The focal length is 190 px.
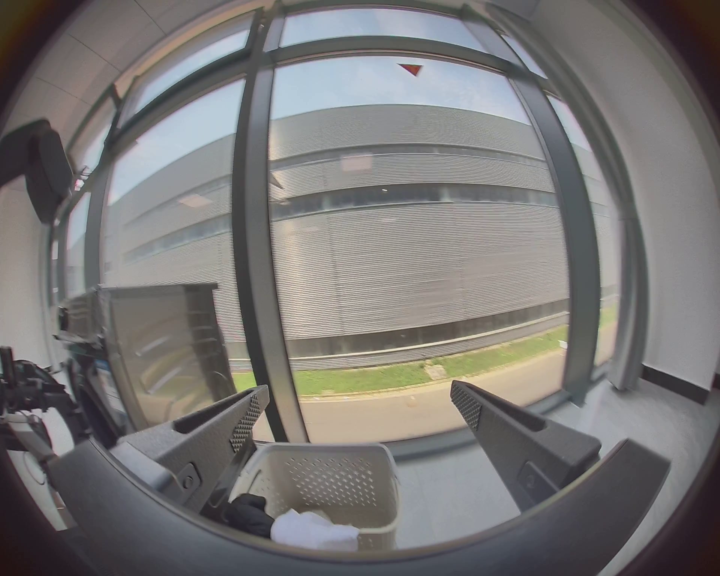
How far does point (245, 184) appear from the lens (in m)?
0.55

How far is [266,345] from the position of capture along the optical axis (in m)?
0.60

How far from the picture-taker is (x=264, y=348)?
589 millimetres

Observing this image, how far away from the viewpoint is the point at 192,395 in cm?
37.0

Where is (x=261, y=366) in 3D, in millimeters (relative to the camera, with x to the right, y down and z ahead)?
(-323, 267, 583)

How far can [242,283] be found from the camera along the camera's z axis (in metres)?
0.56

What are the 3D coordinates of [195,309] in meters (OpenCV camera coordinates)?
(-0.467, 0.063, 0.460)

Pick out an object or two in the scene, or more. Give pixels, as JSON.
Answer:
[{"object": "basket", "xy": [330, 473]}]

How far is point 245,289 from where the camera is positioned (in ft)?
1.85

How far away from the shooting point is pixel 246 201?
1.813 ft

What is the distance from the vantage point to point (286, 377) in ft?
2.21
